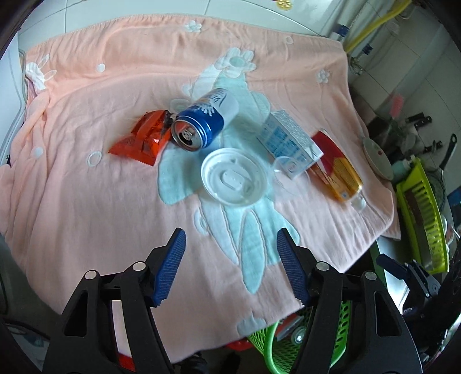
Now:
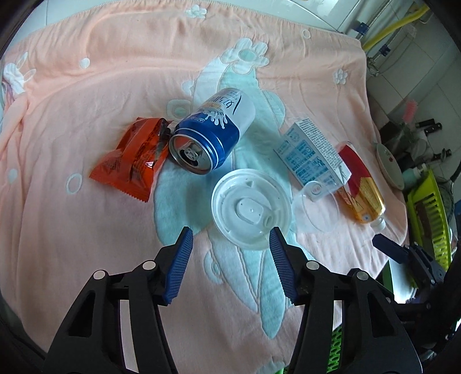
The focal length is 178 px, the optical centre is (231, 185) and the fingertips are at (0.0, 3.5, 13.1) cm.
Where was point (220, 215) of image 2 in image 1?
[208, 181]
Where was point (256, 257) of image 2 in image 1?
[238, 217]
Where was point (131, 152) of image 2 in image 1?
[143, 132]
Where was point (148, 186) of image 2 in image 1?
[155, 155]
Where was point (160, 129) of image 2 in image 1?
[165, 118]
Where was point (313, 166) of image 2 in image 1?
[287, 147]
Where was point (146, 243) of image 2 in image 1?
[149, 199]
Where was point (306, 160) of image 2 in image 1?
[282, 143]
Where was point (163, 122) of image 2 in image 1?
[167, 114]
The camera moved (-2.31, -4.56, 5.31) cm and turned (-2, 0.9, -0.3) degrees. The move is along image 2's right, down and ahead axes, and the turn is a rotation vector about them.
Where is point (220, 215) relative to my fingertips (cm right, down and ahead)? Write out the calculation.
Match in image 1: (208, 181)
Lens distortion: small
With the camera's turn undone = (208, 181) rotated by (2, -0.9, 0.3) degrees = (205, 175)
Parallax in y = 175 - 215 = -40 px
Pixels from centre = 175 - 185 = -10 px
Depth = (focal length * move down - pixels from centre * move ahead) / parallax = (178 * (-4.56) - (-10) * 5.31) / (-40) = (-811.68 - (-53.1)) / (-40) = -758.58 / (-40) = 19.0 cm
Right of the camera = (x - centre x) * depth / focal length = (220 - 231) * 19.0 / 178 = -1.2 cm
Down from the camera = (y - centre y) * depth / focal length = (215 - 185) * 19.0 / 178 = 3.2 cm
Offset = (right, down, depth) - fingertips = (-1.2, 3.2, 19.0) - (0.0, 3.5, 13.1) = (-1.2, -0.3, 5.9) cm
If I closed now, would that point be between the fingertips? no
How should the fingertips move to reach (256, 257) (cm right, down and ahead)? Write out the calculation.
Match in image 1: (238, 217)
Lens distortion: too large to triangulate
Depth ≈ 18.5 cm
Right of the camera ≈ 2.8 cm
Down from the camera ≈ 8.0 cm
Offset = (right, down, depth) - fingertips = (2.8, 8.0, 18.5) - (0.0, 3.5, 13.1) = (2.8, 4.5, 5.4) cm
If I closed now, would that point be between the fingertips? no
